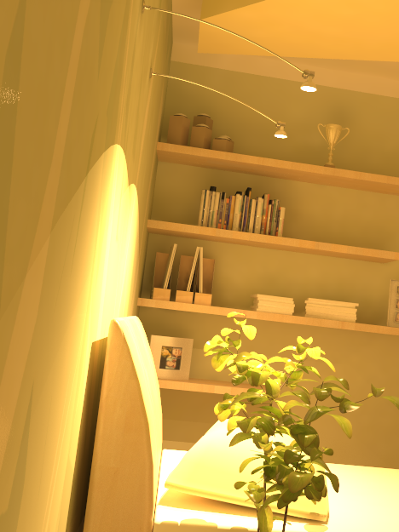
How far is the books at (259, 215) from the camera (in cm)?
406.6
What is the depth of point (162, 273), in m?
3.932
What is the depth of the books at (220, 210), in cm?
403.5
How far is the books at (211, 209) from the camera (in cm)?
403.7
